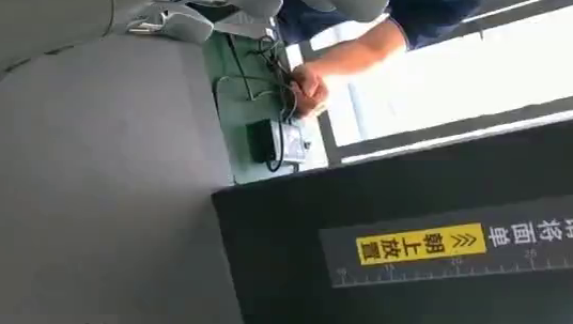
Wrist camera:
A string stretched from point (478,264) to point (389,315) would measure 78 mm.
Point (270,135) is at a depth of 586 mm.
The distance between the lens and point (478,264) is 334 mm.
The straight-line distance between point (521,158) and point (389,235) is 108 mm.
